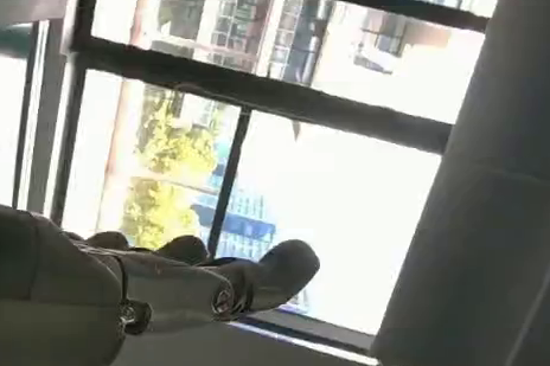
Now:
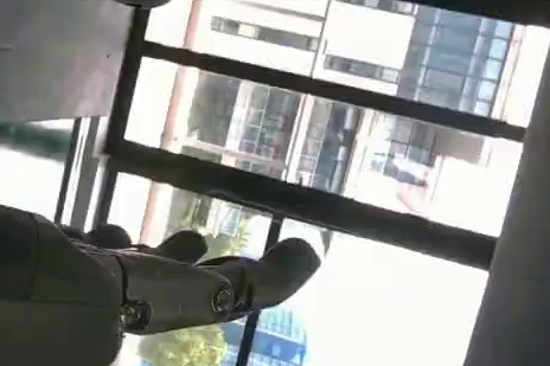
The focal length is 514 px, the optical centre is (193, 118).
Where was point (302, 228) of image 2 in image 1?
[272, 120]
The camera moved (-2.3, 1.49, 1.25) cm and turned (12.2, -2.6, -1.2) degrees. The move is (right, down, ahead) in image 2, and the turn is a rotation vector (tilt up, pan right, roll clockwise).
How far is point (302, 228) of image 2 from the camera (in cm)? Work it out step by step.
In image 1: (272, 120)
Lens distortion: small
Corrected for the turn = (272, 120) rotated by (-12.2, 2.6, 1.2) degrees = (297, 234)
Parallax in y = 234 - 228 = 6 px, too small to triangulate
Depth by eye ≈ 229.5 cm
